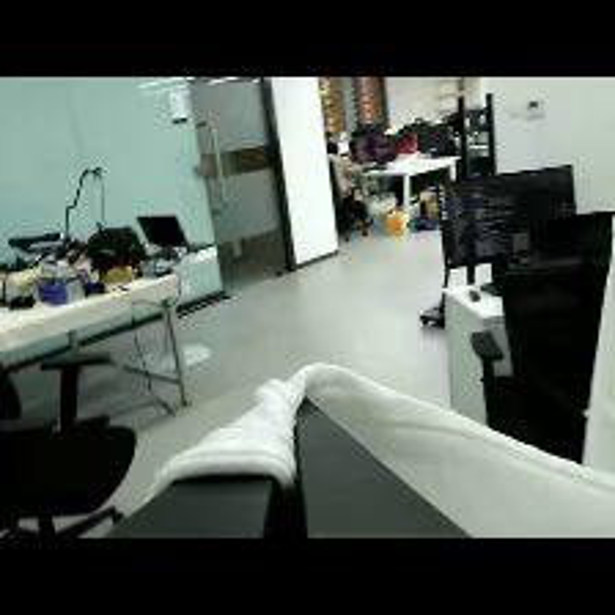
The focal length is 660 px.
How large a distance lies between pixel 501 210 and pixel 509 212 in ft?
0.12

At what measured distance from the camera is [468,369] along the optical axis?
277.3 centimetres

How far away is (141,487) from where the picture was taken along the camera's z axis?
2908 mm

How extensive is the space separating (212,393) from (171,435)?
0.54 m

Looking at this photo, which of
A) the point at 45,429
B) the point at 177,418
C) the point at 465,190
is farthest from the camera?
the point at 177,418

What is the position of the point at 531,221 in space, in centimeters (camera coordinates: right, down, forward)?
(98.0, -39.1, 264.2)

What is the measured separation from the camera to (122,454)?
2.15m

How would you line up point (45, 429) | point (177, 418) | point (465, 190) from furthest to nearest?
1. point (177, 418)
2. point (465, 190)
3. point (45, 429)

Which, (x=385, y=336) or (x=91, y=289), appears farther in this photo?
(x=385, y=336)

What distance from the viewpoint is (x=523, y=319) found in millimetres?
1953

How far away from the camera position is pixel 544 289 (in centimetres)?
191.6

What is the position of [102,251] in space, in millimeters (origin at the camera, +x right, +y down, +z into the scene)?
(-974, -356, 3496)

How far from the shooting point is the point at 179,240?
4.10m

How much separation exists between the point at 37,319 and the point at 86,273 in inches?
21.40

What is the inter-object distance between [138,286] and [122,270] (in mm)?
215

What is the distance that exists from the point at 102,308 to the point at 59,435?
3.11m

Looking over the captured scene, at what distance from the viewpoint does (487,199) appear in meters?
2.60

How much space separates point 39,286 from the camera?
10.735 ft

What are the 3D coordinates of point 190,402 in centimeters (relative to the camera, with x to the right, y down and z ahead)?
(-54.8, 48.0, 377.2)

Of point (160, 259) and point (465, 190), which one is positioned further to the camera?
point (160, 259)

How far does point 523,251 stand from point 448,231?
32.4cm

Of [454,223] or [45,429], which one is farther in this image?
[454,223]

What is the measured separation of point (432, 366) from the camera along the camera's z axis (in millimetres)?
3893
